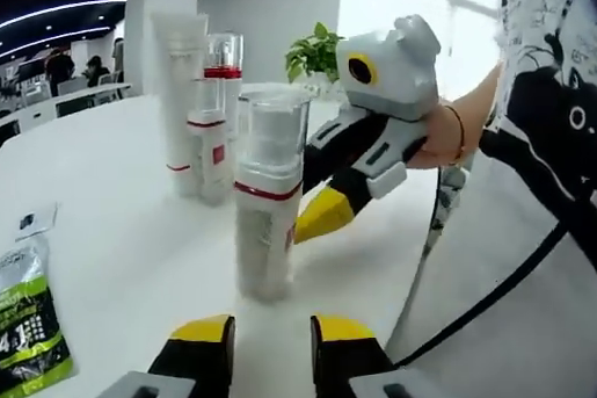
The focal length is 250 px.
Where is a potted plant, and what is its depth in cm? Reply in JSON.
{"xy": [311, 56], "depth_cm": 98.5}
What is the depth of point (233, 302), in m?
0.15
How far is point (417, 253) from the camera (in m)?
0.20
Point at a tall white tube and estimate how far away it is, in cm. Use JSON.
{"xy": [268, 186], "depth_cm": 10.9}
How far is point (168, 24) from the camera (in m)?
0.16
